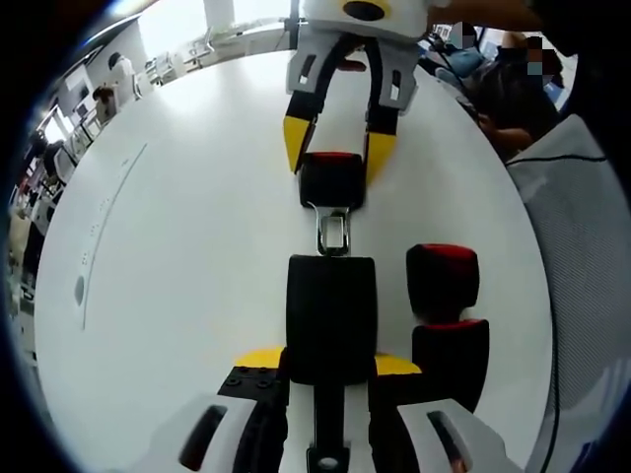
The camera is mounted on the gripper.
Operator: For this image, determine the depth of the spot at x=365, y=408. Measure in inches.
Robot: 4.2 inches
Operator: Quick one: depth of the spot at x=482, y=314? Measure in inches.
Robot: 5.2 inches
Operator: Please give distance of the spot at x=285, y=225 from the spot at x=257, y=107. Measure in inches.
Robot: 7.6 inches
Operator: Give me the depth of the spot at x=257, y=107. Measure in inches.
Robot: 8.7 inches
Operator: Let me know the depth of the spot at x=271, y=266. Measure in inches.
Robot: 5.6 inches
Operator: Let me know whether the spot at x=285, y=229 is farther from the camera than 13 inches. (yes/no)
Robot: No
Operator: What's the spatial distance between the spot at x=285, y=229 and the spot at x=482, y=314? Measure in inches.
Robot: 7.0 inches
